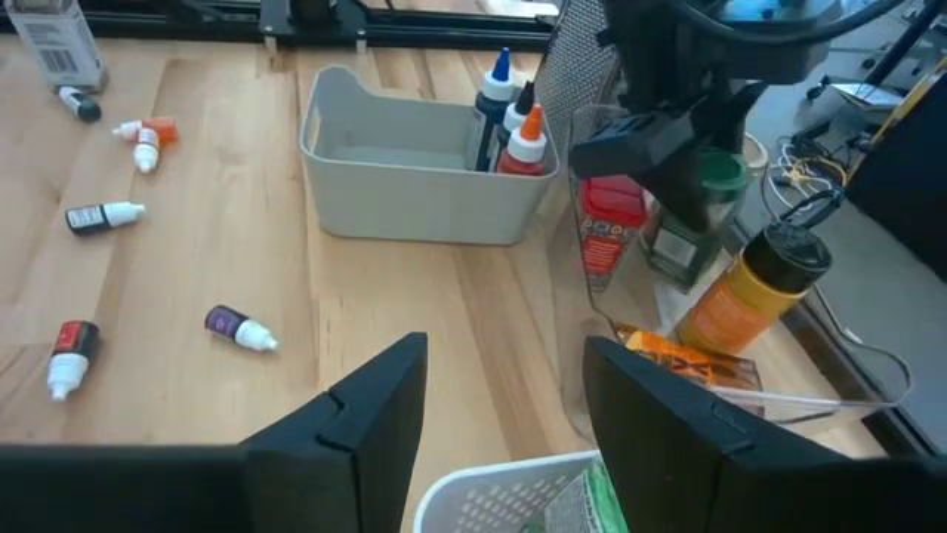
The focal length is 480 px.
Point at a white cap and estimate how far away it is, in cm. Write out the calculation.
Position in the image: (67, 363)
Opposite edges: (68, 353), (68, 393)
Size in the image = 393 - 353 = 40 px
True size ≈ 2.3 cm
Depth = focal length · true size / size in the image = 480 · 2.3 / 40 = 27.6 cm
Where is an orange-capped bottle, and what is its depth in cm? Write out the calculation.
Position in the image: (521, 156)
Opposite edges: (518, 173), (527, 116)
Size in the image = √((527 - 518)² + (173 - 116)²) = 58 px
True size ≈ 4.2 cm
Depth = focal length · true size / size in the image = 480 · 4.2 / 58 = 34.8 cm
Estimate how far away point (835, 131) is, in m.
2.493
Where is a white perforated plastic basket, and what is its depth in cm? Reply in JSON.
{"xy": [484, 498], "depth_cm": 22.3}
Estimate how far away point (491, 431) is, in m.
0.310
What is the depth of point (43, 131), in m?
0.426
